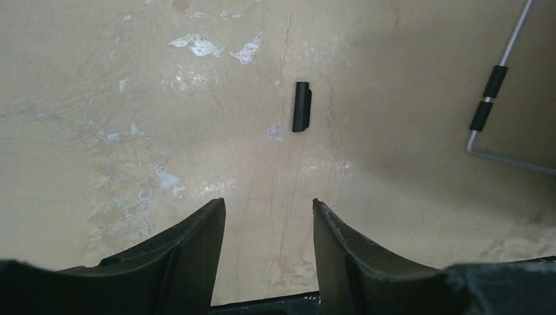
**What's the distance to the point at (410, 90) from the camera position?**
24.4 centimeters

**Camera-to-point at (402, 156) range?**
26.1 centimeters

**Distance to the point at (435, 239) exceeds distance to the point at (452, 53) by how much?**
5.4 centimeters

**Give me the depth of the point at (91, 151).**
24.9 centimeters

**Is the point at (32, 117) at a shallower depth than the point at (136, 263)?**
no

